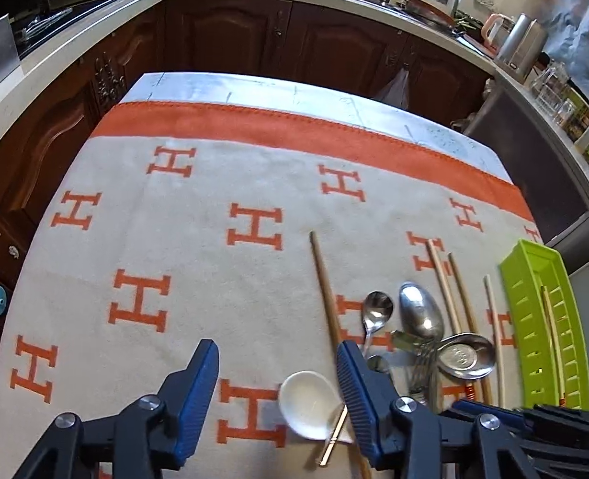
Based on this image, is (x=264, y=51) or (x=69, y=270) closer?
(x=69, y=270)

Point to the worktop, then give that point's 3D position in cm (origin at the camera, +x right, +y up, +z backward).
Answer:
(276,91), at (-2.3, 22.0, -39.7)

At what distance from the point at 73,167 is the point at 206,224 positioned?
17.8 centimetres

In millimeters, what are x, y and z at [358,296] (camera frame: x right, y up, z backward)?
(53, -45, -234)

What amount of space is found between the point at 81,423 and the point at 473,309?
1.039 ft

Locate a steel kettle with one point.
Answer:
(520, 46)

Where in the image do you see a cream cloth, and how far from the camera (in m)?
(198, 254), 0.224 m

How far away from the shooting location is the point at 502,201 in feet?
1.256

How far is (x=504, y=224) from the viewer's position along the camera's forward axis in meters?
0.351

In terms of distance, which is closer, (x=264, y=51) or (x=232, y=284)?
(x=232, y=284)

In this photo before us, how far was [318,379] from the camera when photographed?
17.2 centimetres

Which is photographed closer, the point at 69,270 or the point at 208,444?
the point at 208,444

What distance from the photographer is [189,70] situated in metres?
0.797

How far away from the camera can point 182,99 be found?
1.133 feet

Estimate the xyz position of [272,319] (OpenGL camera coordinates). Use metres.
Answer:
(-0.016, -0.058, -0.208)

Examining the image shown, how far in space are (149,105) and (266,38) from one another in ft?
1.984

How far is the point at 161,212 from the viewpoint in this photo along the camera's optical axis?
23.8 centimetres

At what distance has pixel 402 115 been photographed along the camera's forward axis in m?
0.446

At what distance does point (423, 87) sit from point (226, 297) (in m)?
1.019

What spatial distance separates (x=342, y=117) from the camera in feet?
1.279
